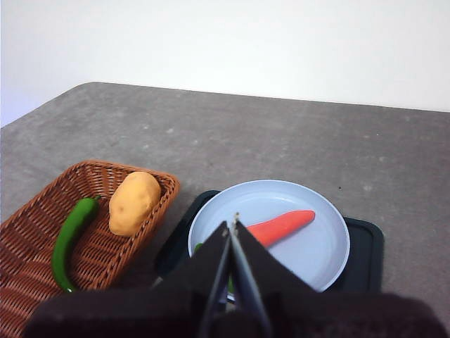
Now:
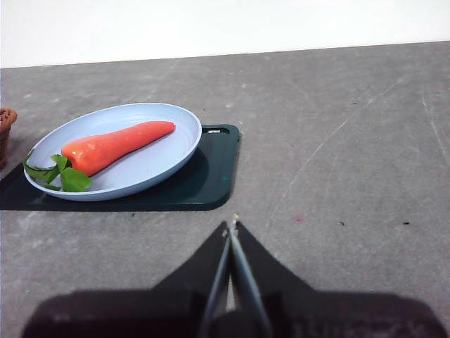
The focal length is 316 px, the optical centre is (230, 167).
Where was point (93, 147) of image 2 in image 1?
hidden
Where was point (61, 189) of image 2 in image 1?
hidden
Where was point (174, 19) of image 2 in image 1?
[311, 65]
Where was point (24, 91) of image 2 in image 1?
[167, 124]
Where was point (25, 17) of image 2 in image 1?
[171, 46]
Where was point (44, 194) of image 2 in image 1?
hidden
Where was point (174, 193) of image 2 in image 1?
hidden
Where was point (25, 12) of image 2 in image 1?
[171, 42]
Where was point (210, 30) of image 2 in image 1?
[347, 79]
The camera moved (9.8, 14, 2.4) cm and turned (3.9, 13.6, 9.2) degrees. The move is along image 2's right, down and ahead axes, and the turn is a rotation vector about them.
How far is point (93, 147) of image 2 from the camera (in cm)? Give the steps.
In image 1: hidden, so can't triangulate
Depth ≈ 34.5 cm
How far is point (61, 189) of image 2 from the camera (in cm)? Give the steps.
In image 1: hidden, so can't triangulate
Depth ≈ 31.7 cm
